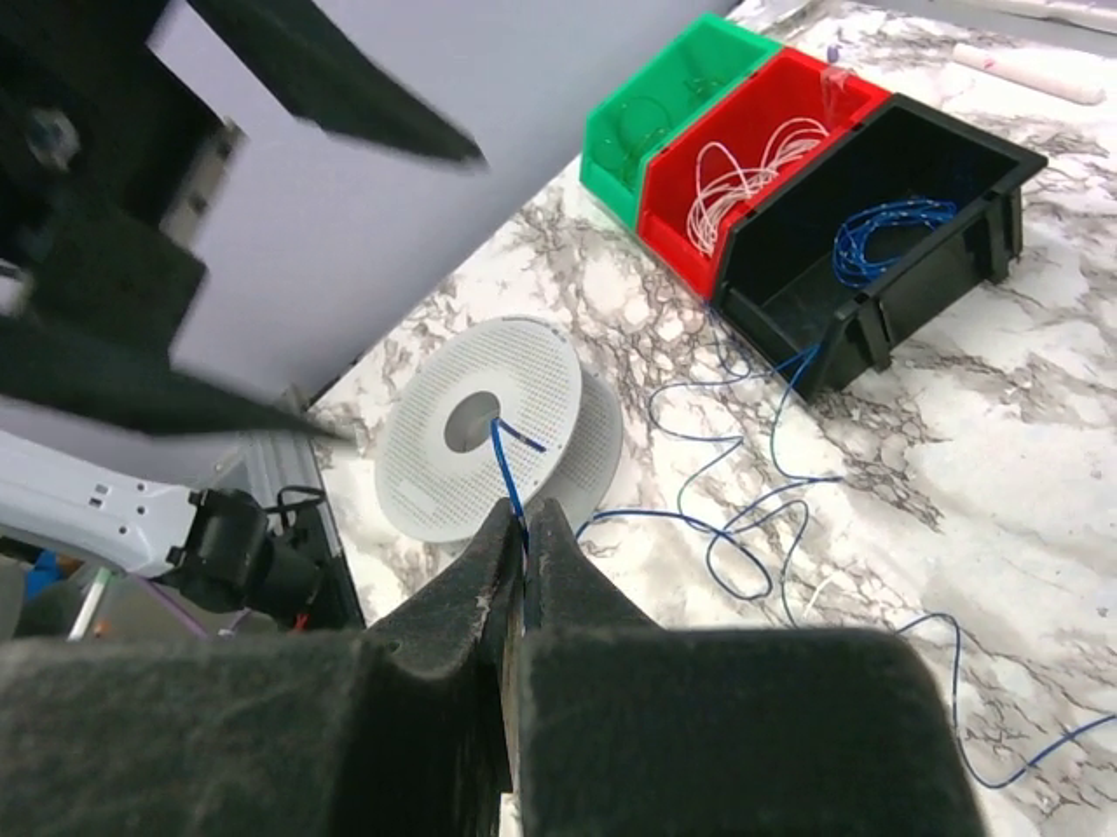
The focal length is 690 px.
**Question:** What does the black bin measure across? Measure in cm. Return JSON.
**Answer:** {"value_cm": 12.9}

**Question:** Work out how far the black bin is from the camera's viewpoint. Measure in cm. Return JSON.
**Answer:** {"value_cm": 51.7}

